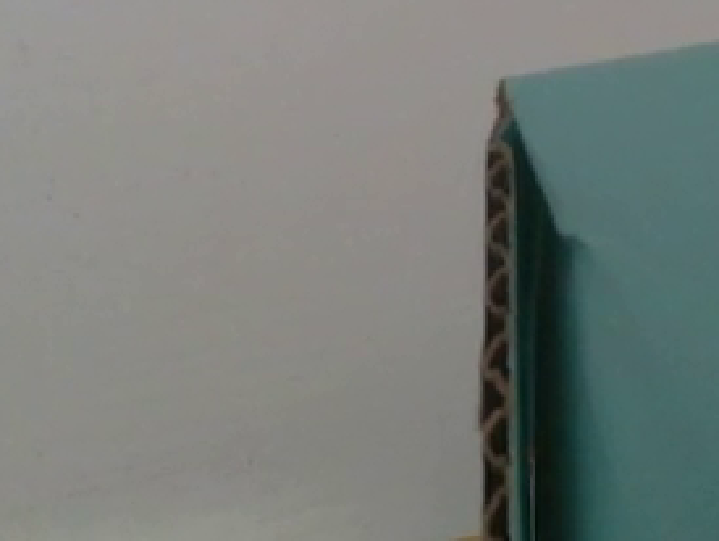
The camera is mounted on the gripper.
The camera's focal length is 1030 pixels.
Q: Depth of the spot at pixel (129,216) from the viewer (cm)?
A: 17.8
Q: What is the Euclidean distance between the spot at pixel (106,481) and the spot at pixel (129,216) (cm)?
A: 4.3
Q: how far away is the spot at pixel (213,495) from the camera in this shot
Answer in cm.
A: 17.1
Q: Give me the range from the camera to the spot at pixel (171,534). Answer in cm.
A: 16.9
